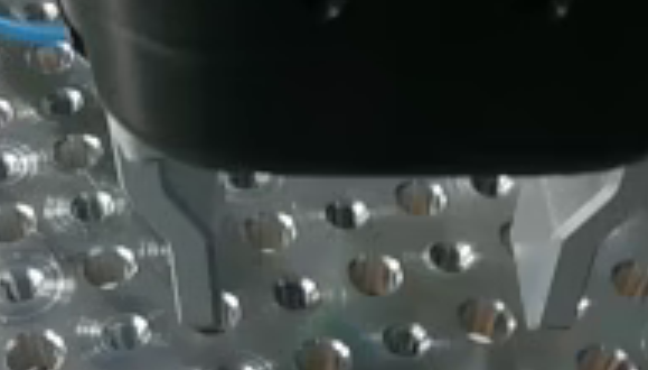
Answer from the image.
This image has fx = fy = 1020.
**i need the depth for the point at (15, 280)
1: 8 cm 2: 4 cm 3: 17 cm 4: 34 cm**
3

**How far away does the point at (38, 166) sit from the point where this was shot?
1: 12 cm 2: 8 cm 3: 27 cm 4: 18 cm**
4

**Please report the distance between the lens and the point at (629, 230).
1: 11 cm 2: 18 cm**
2

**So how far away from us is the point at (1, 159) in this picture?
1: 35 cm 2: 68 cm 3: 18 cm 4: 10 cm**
3

